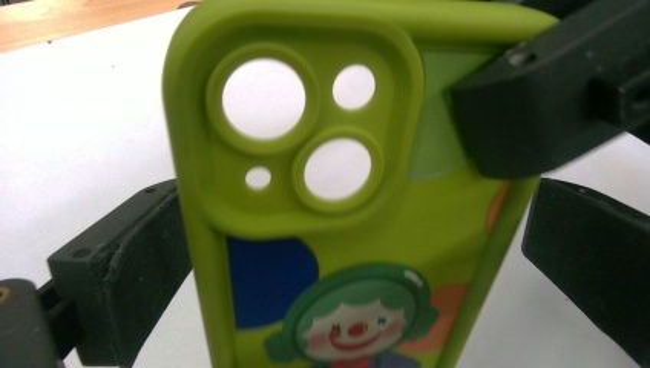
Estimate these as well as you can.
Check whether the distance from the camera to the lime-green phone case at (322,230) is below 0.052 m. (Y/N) N.
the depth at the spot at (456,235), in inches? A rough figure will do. The range from the camera to the spot at (456,235) is 3 in.
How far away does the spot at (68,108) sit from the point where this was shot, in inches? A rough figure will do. Relative to the camera, the spot at (68,108) sits at a depth of 9 in.
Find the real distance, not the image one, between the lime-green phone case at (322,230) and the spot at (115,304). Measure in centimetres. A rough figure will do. A straight line from the lime-green phone case at (322,230) to the spot at (115,304) would be 4 cm long.
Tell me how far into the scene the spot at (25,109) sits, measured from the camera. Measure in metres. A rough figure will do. The depth of the spot at (25,109) is 0.23 m.
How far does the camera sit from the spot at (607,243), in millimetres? The z-distance from the camera to the spot at (607,243) is 75 mm.
